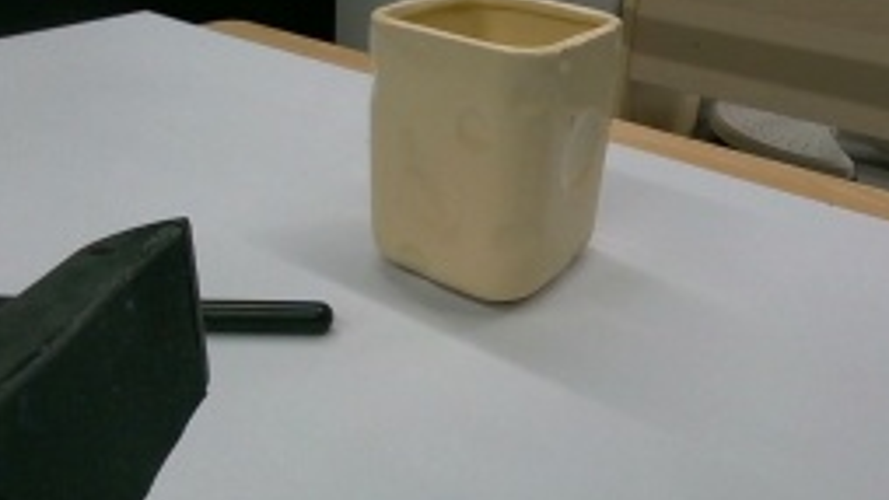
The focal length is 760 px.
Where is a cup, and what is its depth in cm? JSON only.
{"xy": [498, 85], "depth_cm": 26.2}
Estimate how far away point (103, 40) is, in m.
0.613
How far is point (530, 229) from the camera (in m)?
0.290
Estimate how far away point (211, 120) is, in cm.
47.4
